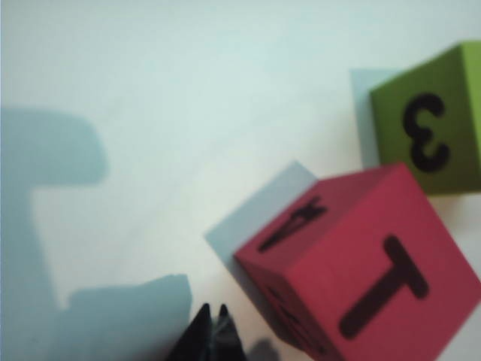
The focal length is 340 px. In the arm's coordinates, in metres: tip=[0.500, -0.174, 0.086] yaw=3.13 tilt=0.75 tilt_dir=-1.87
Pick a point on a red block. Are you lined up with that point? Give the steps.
Red block: at (358, 266)
Where the gripper would land if it went straight down: (197, 300)
Offset right in the image ≈ 0.037 m
Offset up in the image ≈ 0.014 m
Image right, in the arm's axes = (cos(yaw), sin(yaw)) = (cos(3.13), sin(3.13)) = (-1.000, 0.012)
Image up, in the arm's axes = (-sin(yaw), cos(yaw)) = (-0.012, -1.000)
Move = offset right × image right + offset up × image up = 0.037 × (-1.000, 0.012) + 0.014 × (-0.012, -1.000) = (-0.037, -0.014) m
Goal = tip + move = (0.500, -0.174) + (-0.037, -0.014) = (0.463, -0.188) m
Length of the move = √((-0.037)² + (-0.014)²) = 0.040 m
Lined up (within 0.02 m)? 0.040 ≥ 0.02, so no
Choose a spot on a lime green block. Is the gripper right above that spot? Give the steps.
Lime green block: at (426, 109)
Where the gripper would land if it went straight down: (197, 300)
Offset right in the image ≈ 0.080 m
Offset up in the image ≈ 0.073 m
Image right, in the arm's axes = (cos(yaw), sin(yaw)) = (cos(3.13), sin(3.13)) = (-1.000, 0.012)
Image up, in the arm's axes = (-sin(yaw), cos(yaw)) = (-0.012, -1.000)
Move = offset right × image right + offset up × image up = 0.080 × (-1.000, 0.012) + 0.073 × (-0.012, -1.000) = (-0.081, -0.072) m
Goal = tip + move = (0.500, -0.174) + (-0.081, -0.072) = (0.419, -0.246) m
Length of the move = √((-0.081)² + (-0.072)²) = 0.108 m
Lined up (within 0.02 m)? 0.108 ≥ 0.02, so no
